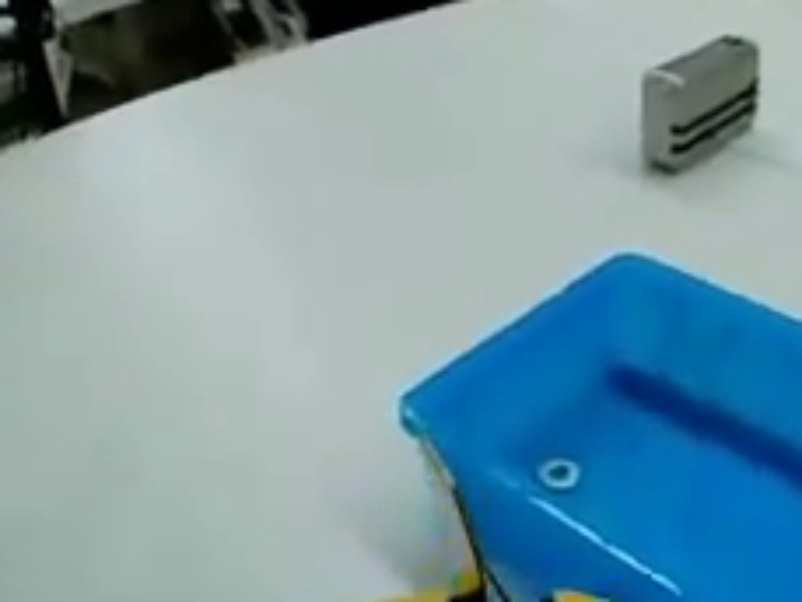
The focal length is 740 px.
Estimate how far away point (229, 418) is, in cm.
29.9
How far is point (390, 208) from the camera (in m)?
0.46
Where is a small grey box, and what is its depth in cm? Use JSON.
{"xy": [698, 96], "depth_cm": 46.0}
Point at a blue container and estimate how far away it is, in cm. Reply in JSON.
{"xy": [782, 488], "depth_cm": 24.4}
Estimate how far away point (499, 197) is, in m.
0.46
